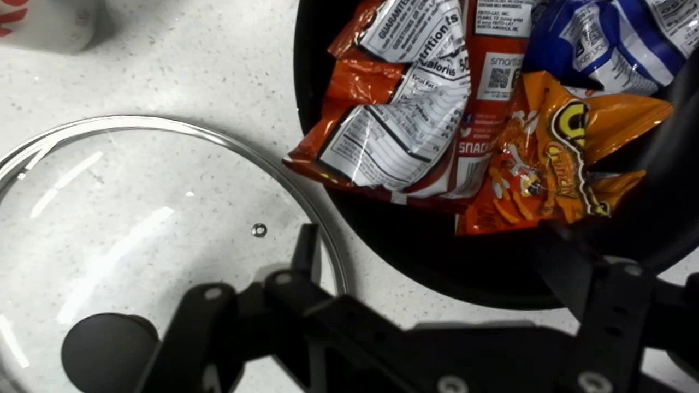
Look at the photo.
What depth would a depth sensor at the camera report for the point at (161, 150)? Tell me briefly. 10.7 inches from the camera.
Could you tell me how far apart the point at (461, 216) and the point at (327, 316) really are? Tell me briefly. Roughly 7.9 inches.
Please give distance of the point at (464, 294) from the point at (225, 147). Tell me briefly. Straight line: 7.2 inches.
